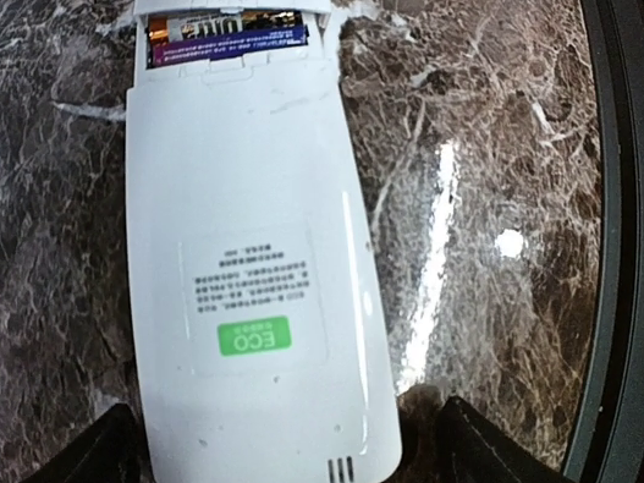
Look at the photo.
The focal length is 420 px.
Query: Along its longest axis, how long is the green label? Reply in plain English.
Result: Lengthwise, the green label comes in at around 0.6 in.
Query: Can you tell how far the green label is from the camera? Reply in plain English.
Result: Along the camera's viewing axis, the green label is 3.3 in out.
